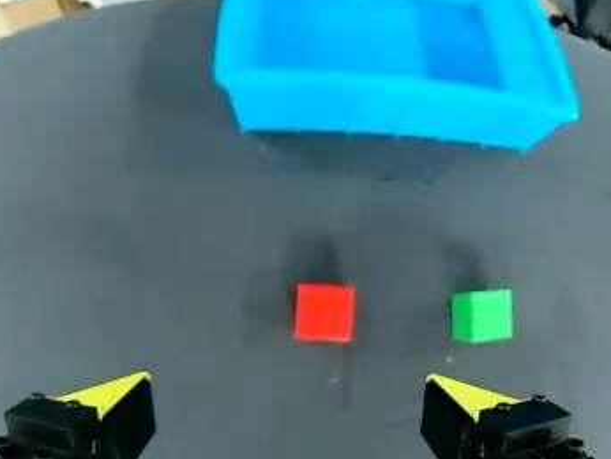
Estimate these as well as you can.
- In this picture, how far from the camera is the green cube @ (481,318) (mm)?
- 197 millimeters
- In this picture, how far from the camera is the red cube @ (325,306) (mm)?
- 199 millimeters
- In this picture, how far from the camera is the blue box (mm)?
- 262 millimeters
